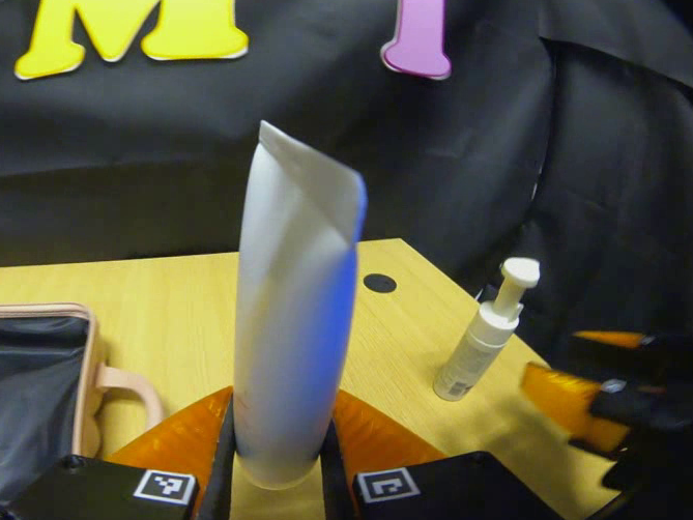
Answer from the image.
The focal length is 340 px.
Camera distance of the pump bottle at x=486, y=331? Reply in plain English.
The z-distance from the camera to the pump bottle at x=486, y=331 is 10.0in.

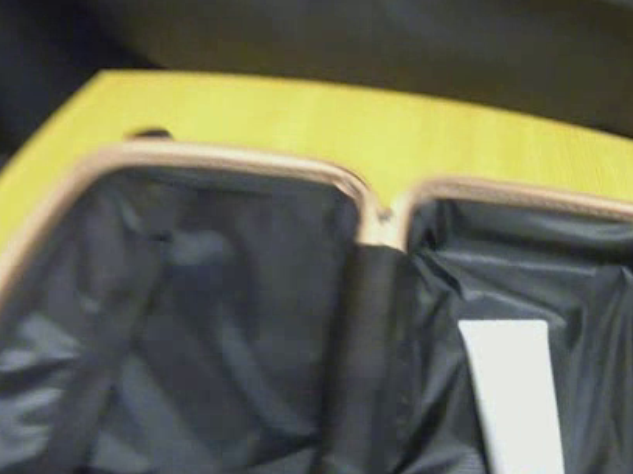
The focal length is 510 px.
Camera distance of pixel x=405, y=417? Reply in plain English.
The z-distance from the camera to pixel x=405, y=417 is 9.7in.

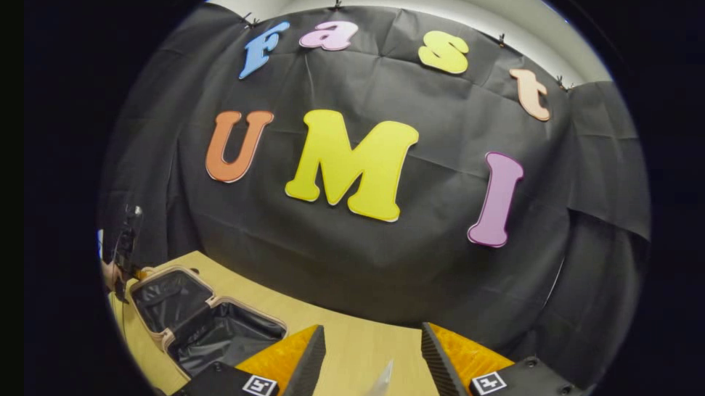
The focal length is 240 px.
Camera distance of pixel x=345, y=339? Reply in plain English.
The z-distance from the camera to pixel x=345, y=339 is 22.6in.

